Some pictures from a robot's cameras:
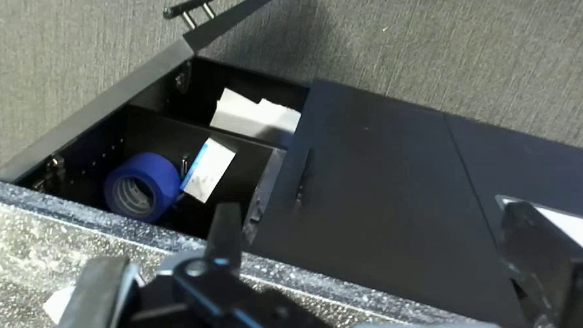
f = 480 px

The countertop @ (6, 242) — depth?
I'd estimate 19.3 in.
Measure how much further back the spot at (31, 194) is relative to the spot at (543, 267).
By about 13.9 in.
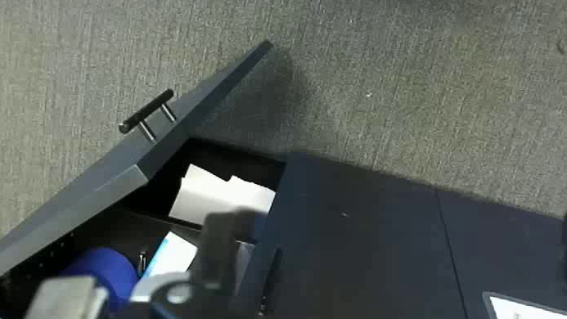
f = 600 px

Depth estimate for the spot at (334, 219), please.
It's about 41.2 in away.
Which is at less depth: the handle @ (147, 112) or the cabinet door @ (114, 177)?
It looks like the cabinet door is nearer.
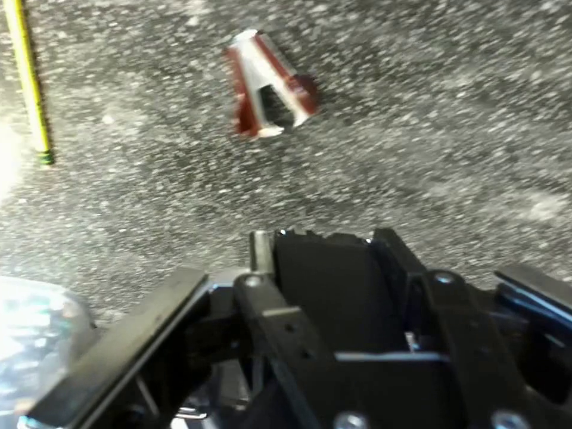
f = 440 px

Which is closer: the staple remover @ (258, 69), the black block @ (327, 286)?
Looks like the black block.
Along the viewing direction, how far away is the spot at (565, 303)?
Maybe 4.7 in.
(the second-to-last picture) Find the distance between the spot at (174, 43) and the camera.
Around 52.4 in.
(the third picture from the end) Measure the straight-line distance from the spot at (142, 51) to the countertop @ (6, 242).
roughly 34.9 in
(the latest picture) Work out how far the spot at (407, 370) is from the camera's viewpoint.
Looks like 3.7 in.
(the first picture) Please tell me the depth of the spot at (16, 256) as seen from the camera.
Estimated at 19.6 in.
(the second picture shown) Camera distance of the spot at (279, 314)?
About 29.2 in.
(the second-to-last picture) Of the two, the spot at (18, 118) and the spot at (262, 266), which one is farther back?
The spot at (18, 118) is further.
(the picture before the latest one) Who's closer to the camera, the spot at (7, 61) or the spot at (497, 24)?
I'd say the spot at (497, 24).
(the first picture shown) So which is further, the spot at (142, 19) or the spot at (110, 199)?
The spot at (142, 19) is the farther one.
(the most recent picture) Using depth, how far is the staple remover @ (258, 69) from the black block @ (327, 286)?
~5.9 in
